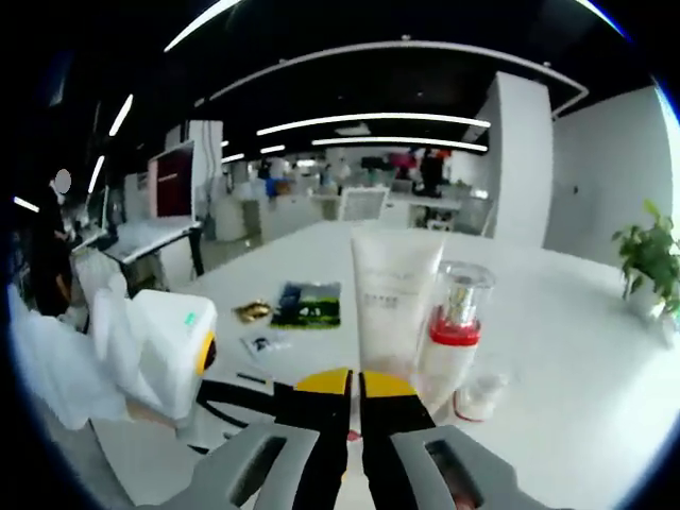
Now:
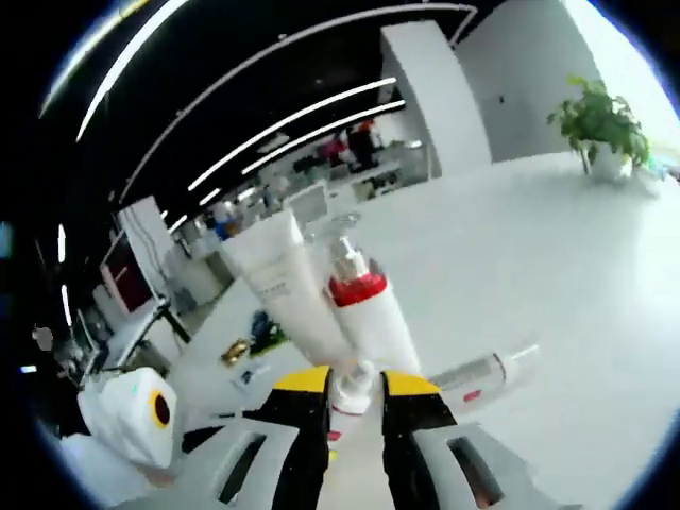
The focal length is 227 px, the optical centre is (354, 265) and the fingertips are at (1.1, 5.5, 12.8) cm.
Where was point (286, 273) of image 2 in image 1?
[403, 291]
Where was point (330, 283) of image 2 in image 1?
[436, 319]
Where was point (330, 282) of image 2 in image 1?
[437, 318]
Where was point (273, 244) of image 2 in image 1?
[409, 264]
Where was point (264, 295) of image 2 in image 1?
[369, 299]
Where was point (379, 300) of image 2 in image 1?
[467, 351]
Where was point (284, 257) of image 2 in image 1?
[410, 278]
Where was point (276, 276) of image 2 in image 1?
[392, 289]
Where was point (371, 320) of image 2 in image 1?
[451, 364]
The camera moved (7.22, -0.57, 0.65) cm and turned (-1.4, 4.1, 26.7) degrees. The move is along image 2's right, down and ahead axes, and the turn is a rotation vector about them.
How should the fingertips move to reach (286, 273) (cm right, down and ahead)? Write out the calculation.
Match in image 1: (403, 291)
Lens distortion: small
With the camera's turn undone = (403, 291) rotated by (1.4, -4.1, -26.7) degrees = (392, 265)
Disparity in x = 392 - 286 = 106 px
Pixels from centre = 392 - 354 = 38 px
Depth = (focal length × move right - pixels from centre × move ahead) / disparity = (227 × 7.22 - 38 × 0.65) / 106 = (1638.94 - 24.7) / 106 = 1614.24 / 106 = 15.2 cm
Right of the camera = (x - centre x) × depth / focal length = (286 - 354) × 15.2 / 227 = -4.6 cm
Down from the camera = (y - centre y) × depth / focal length = (273 - 265) × 15.2 / 227 = 0.5 cm
Offset = (right, down, depth) - fingertips = (-4.6, 0.5, 15.2) - (1.1, 5.5, 12.8) = (-5.7, -5.0, 2.4) cm
Would closing now pinch that exact spot? no
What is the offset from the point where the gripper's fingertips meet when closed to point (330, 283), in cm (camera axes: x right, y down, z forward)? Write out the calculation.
Match in image 1: (436, 319)
Lens distortion: small
With the camera's turn undone = (436, 319) rotated by (1.4, -4.1, -26.7) degrees = (432, 274)
Disparity in x = 432 - 330 = 102 px
Pixels from centre = 432 - 354 = 78 px
Depth = (focal length × move right - pixels from centre × move ahead) / disparity = (227 × 7.22 - 78 × 0.65) / 102 = (1638.94 - 50.7) / 102 = 1588.24 / 102 = 15.6 cm
Right of the camera = (x - centre x) × depth / focal length = (330 - 354) × 15.6 / 227 = -1.6 cm
Down from the camera = (y - centre y) × depth / focal length = (283 - 265) × 15.6 / 227 = 1.2 cm
Offset = (right, down, depth) - fingertips = (-1.6, 1.2, 15.6) - (1.1, 5.5, 12.8) = (-2.7, -4.3, 2.8) cm
Would closing now pinch that exact spot? no
